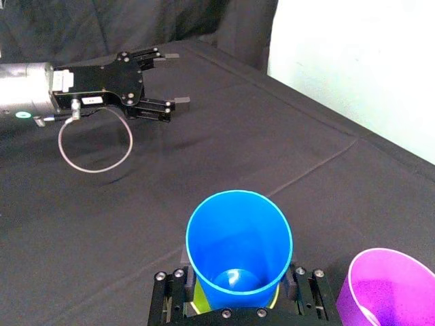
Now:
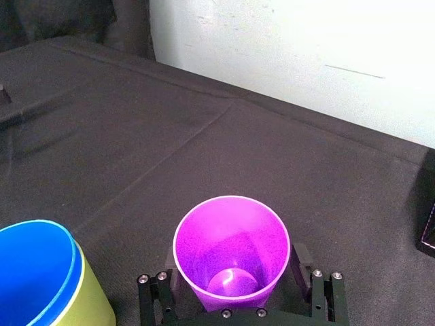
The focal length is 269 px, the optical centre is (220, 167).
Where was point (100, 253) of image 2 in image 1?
hidden
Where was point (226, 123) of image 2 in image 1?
[349, 161]
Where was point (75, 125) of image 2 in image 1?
[210, 130]
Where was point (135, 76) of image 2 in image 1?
[260, 92]
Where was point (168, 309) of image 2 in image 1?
on the gripper
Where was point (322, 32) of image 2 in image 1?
out of view
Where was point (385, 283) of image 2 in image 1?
out of view
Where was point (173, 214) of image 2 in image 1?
[300, 238]
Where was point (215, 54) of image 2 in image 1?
[325, 77]
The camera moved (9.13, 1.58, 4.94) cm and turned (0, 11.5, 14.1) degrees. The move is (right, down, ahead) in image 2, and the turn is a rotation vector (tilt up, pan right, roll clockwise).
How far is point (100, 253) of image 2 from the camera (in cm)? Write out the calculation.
Same point in image 1: hidden, so can't triangulate
Depth by eye ≈ 23.7 cm
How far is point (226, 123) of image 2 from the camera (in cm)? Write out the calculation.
Same point in image 1: (349, 161)
Lens distortion: small
Without the rotation = (349, 161) rotated by (0, -11.5, -14.1) degrees = (283, 139)
Disparity in x = 283 - 226 = 57 px
Pixels from centre = 283 - 220 = 63 px
Depth = (focal length * move right - pixels from centre * move ahead) / disparity = (269 * 9.13 - 63 * 4.94) / 57 = (2455.97 - 311.22) / 57 = 2144.75 / 57 = 37.6 cm
